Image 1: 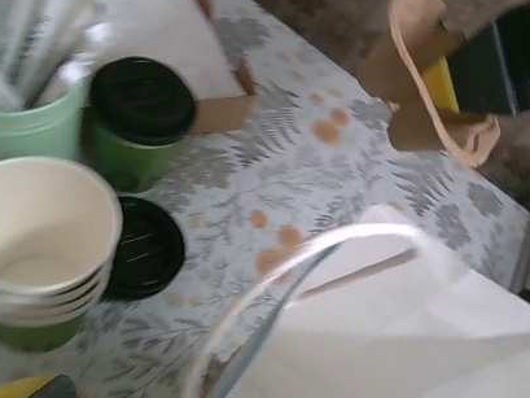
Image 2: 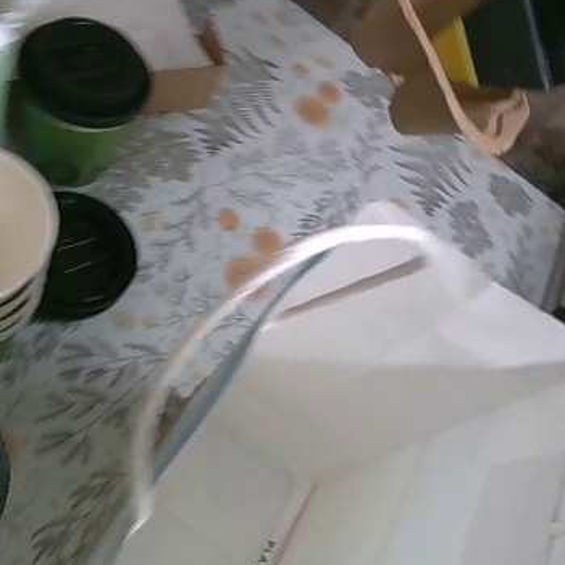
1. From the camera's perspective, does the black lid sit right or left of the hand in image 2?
left
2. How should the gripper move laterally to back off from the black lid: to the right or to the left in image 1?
right
